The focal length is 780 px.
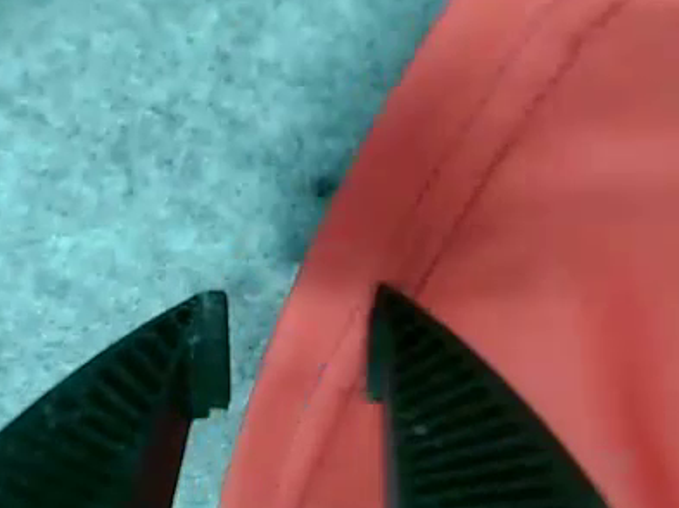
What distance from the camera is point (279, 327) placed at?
0.145 m

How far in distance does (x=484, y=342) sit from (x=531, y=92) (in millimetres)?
46

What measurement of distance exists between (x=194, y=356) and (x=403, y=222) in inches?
1.65

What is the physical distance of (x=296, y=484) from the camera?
16.3cm

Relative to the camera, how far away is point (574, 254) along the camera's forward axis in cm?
13.9

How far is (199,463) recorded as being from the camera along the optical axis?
18.2 centimetres

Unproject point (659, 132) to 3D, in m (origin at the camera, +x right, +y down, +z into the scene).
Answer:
(0.049, -0.019, 0.127)

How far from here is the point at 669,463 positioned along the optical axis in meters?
0.159

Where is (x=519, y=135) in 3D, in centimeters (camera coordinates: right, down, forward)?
(2.8, -1.9, 12.7)

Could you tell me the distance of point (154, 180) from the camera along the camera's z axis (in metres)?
0.136

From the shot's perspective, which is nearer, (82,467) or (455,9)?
(82,467)

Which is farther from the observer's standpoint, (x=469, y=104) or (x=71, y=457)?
(x=469, y=104)

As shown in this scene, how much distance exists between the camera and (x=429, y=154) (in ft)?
0.422

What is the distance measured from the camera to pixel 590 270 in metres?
0.140

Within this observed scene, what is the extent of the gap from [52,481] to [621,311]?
0.100 m

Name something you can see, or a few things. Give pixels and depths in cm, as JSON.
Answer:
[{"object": "red shirt", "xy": [622, 215], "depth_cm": 13.5}]

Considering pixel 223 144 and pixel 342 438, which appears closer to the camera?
pixel 223 144

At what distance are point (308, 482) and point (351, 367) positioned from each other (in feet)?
0.105
